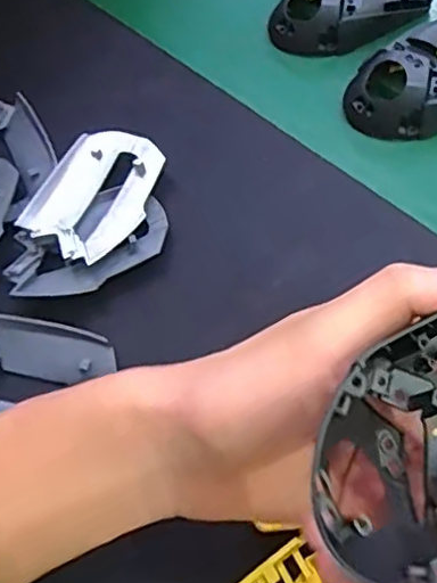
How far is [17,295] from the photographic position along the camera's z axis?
357mm

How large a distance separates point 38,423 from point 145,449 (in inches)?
1.73

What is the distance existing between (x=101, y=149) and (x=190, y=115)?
5.6cm

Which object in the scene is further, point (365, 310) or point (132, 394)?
point (132, 394)

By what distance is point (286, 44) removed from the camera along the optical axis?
1.399ft

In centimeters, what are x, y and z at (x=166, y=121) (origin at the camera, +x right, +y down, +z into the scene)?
(-3.2, -10.5, 40.5)

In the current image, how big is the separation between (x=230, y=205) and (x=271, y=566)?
6.94 inches

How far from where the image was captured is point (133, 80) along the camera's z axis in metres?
0.423

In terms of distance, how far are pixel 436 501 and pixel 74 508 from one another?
126mm

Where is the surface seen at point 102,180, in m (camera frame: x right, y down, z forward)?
(-0.065, -0.065, 0.390)

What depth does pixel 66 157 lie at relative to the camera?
1.268ft

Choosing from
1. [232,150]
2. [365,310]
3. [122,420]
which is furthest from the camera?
[232,150]

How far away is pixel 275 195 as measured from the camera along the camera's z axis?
0.379 meters

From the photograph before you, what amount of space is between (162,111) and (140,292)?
11.5 cm

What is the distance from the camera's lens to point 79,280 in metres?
0.360

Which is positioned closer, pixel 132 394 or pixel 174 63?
pixel 132 394

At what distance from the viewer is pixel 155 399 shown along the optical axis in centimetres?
24.6

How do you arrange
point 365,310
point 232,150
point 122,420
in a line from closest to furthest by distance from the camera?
point 365,310, point 122,420, point 232,150

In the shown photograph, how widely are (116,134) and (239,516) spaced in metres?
0.222

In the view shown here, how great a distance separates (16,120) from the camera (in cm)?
41.8

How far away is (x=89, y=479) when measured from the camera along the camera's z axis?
0.261m

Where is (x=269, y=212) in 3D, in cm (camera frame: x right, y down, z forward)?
(2.9, -4.6, 37.7)
